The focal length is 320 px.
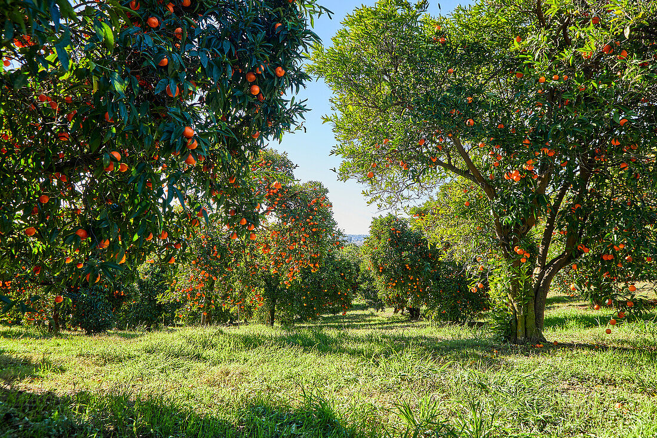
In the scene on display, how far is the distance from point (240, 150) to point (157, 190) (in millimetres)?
1223

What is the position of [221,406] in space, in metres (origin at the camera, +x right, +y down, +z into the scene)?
(-1.15, 2.02, 3.47)

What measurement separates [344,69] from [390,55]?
0.81m

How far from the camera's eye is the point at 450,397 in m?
3.64

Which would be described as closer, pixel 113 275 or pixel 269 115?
pixel 113 275

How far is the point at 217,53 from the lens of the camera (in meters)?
2.38

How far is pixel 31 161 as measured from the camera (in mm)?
2500

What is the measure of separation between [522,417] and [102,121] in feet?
14.5

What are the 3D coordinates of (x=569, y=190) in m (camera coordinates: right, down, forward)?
(4.04, -0.47, 5.39)

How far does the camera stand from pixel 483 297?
11.3m

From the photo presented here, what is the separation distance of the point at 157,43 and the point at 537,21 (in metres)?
5.93

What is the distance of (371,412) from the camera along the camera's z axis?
3.32 metres

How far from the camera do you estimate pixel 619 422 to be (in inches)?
120

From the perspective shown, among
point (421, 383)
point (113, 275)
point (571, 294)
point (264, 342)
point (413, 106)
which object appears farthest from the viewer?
point (571, 294)

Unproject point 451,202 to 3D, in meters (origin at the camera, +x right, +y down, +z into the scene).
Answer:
(2.56, -0.33, 6.66)

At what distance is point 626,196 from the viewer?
4973 millimetres

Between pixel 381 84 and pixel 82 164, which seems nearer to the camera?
pixel 82 164

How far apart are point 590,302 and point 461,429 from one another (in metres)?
3.52

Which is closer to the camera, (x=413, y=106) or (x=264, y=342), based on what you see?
(x=413, y=106)

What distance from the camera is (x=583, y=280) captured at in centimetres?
530

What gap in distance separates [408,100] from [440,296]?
28.0 feet

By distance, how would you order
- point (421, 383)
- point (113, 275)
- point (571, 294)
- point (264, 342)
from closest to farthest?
point (113, 275), point (421, 383), point (264, 342), point (571, 294)

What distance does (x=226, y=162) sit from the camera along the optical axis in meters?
2.90
